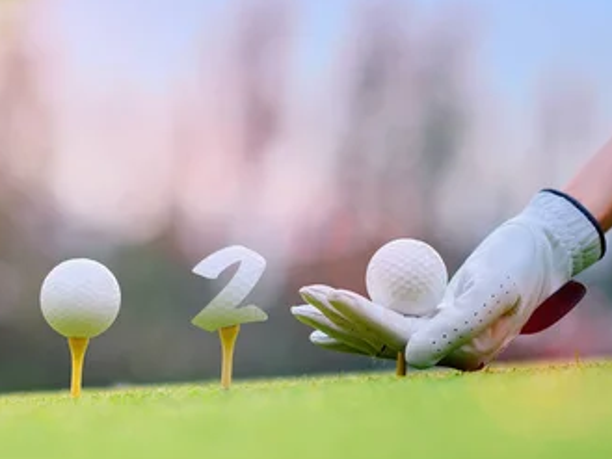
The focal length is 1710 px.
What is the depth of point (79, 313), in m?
0.928
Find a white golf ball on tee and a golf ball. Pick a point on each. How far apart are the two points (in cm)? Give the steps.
White golf ball on tee: pixel (406, 277), depth ≈ 94.6 cm
Golf ball: pixel (80, 298), depth ≈ 92.7 cm
Gap in the image plane ≈ 17.8 cm
Depth gap = 94.6 − 92.7 = 1.9 cm
Straight-line distance = √(gap in the image plane² + depth gap²) = √(17.8² + 1.9²) = 17.9 cm
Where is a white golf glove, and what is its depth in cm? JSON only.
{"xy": [475, 294], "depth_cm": 88.7}
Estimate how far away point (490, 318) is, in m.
0.889
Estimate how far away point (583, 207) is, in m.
0.898
